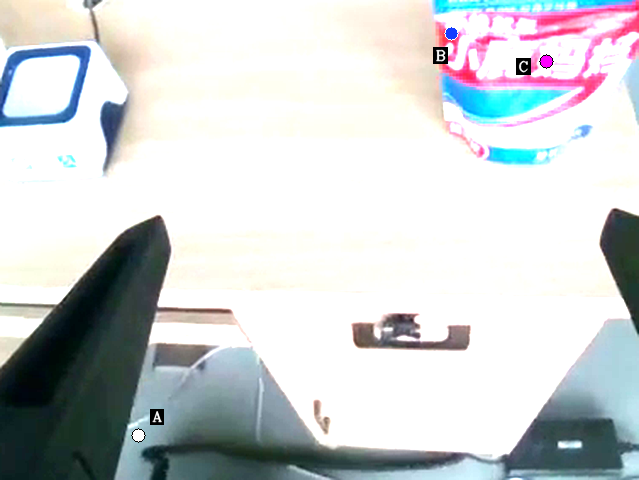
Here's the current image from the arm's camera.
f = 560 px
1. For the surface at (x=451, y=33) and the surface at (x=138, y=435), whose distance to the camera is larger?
The surface at (x=138, y=435)
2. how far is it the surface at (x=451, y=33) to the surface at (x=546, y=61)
7.1cm
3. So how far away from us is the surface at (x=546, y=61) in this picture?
39.7cm
